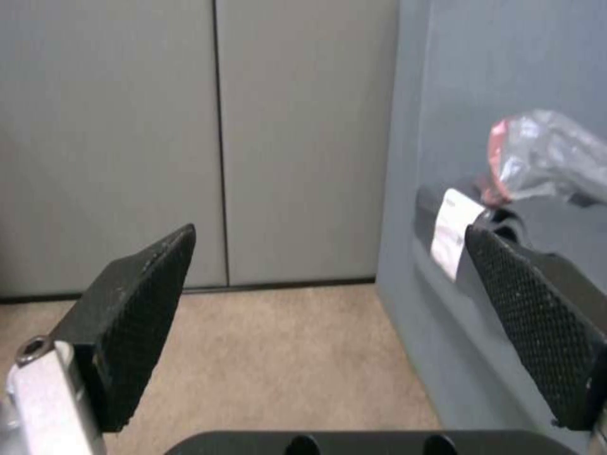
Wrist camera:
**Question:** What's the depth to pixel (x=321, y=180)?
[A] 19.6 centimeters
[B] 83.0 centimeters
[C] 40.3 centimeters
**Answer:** B

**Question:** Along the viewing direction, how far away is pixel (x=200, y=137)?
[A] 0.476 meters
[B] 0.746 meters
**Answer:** B

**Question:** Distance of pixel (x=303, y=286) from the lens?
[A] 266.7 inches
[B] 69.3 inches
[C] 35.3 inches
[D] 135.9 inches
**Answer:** C

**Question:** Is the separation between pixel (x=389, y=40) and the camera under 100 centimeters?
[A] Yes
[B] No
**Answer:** A

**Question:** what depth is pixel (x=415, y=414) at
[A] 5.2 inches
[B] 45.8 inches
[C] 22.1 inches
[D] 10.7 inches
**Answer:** C

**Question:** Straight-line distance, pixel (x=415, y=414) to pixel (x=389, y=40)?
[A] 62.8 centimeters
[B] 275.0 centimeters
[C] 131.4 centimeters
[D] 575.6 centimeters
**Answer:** A

